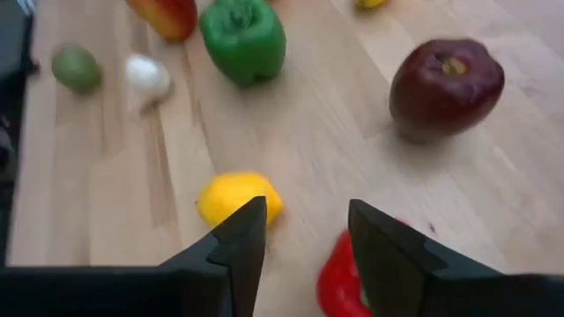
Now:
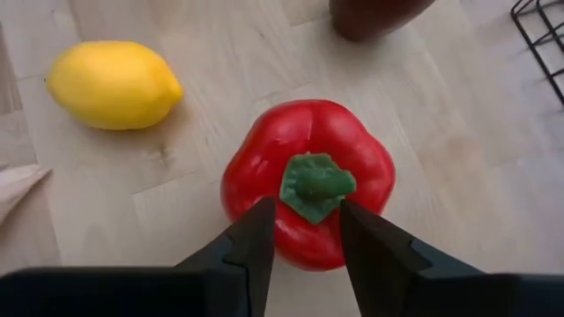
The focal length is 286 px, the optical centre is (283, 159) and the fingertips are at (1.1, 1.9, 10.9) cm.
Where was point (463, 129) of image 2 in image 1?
[551, 219]
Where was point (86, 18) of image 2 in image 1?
[218, 153]
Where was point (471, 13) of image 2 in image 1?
[543, 104]
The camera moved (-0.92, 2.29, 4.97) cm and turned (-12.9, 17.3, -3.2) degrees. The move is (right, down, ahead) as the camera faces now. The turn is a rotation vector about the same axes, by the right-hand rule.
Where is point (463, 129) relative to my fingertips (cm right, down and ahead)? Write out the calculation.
Same point in image 1: (551, 219)
Lens distortion: small
With the camera's turn undone = (551, 219) rotated by (12.9, -17.3, 3.2) degrees = (417, 158)
Shift in x = 417 - 463 = -46 px
Pixels from centre = 417 - 283 = 134 px
Depth = (focal length × move right - pixels from centre × move ahead) / shift = (286 × (-0.92) - 134 × 4.97) / (-46) = (-263.12 - 665.98) / (-46) = -929.1 / (-46) = 20.2 cm
Right of the camera = (x - centre x) × depth / focal length = (463 - 283) × 20.2 / 286 = 12.7 cm
Down from the camera = (y - centre y) × depth / focal length = (129 - 159) × 20.2 / 286 = -2.1 cm
From the fingertips = (right, down, depth) - fingertips = (12.7, -2.1, 20.2) - (1.1, 1.9, 10.9) = (11.6, -4.0, 9.3) cm
If I closed now, would that point be between the fingertips? no
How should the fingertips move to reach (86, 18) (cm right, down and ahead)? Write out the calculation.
Same point in image 1: (218, 153)
Lens distortion: small
With the camera's turn undone = (218, 153) rotated by (12.9, -17.3, 3.2) degrees = (115, 74)
Shift in y = 74 - 18 = 56 px
Pixels from centre = 74 - 159 = -85 px
Depth = (focal length × move down - pixels from centre × move ahead) / shift = (286 × 2.29 - (-85) × 4.97) / 56 = (654.94 - (-422.45)) / 56 = 1077.39 / 56 = 19.2 cm
Right of the camera ≈ -13.4 cm
Down from the camera ≈ -9.6 cm
From the fingertips = (right, down, depth) - fingertips = (-13.4, -9.6, 19.2) - (1.1, 1.9, 10.9) = (-14.5, -11.5, 8.3) cm
If I closed now, would that point be between the fingertips? no
